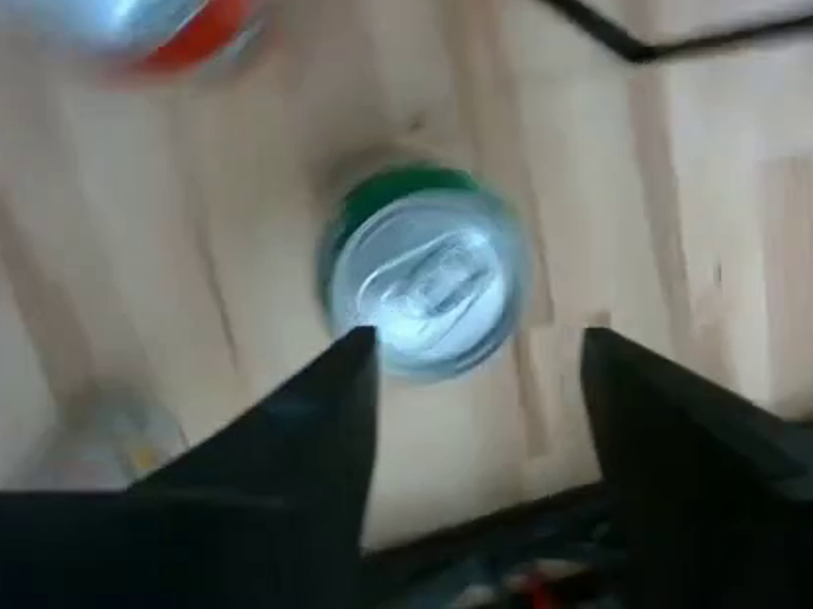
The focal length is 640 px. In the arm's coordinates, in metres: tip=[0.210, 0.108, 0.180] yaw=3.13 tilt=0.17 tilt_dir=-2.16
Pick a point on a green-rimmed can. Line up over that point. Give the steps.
Green-rimmed can: at (425, 246)
Going straight down, the gripper lands at: (451, 263)
Offset right in the image ≈ -0.007 m
Offset up in the image ≈ 0.005 m
Image right, in the arm's axes = (cos(yaw), sin(yaw)) = (cos(3.13), sin(3.13)) = (-1.000, 0.012)
Image up, in the arm's axes = (-sin(yaw), cos(yaw)) = (-0.012, -1.000)
Move = offset right * image right + offset up * image up = -0.007 * (-1.000, 0.012) + 0.005 * (-0.012, -1.000) = (0.007, -0.005) m
New position = tip + move = (0.210, 0.108) + (0.007, -0.005) = (0.217, 0.103) m
Distance to move = sqrt(0.007^2 + (-0.005)^2) = 0.009 m
Lined up to begin with (within 0.02 m)? 0.009 < 0.02, so yes
